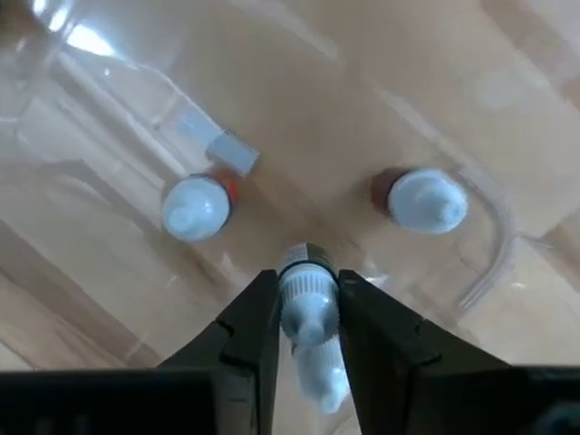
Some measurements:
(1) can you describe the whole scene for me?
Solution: the view looks down on a light brown, wood-look surface with several small white-capped bottles on it. black gripper fingers at the bottom are holding one of the bottles by its sides. there are also some clear, shiny items and a thin clear tube-like piece off to the right.
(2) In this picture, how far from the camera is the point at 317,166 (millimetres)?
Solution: Around 145 mm.
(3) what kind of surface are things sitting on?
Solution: a light brown, wood-look surface
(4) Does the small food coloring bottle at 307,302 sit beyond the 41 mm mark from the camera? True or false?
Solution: True.
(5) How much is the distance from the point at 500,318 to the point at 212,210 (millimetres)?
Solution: Around 122 mm.
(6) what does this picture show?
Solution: a black gripper holds a small bottle with a white cap, with more small white-capped bottles nearby and some clear plastic items around them.
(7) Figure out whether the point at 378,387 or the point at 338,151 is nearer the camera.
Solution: The point at 378,387.
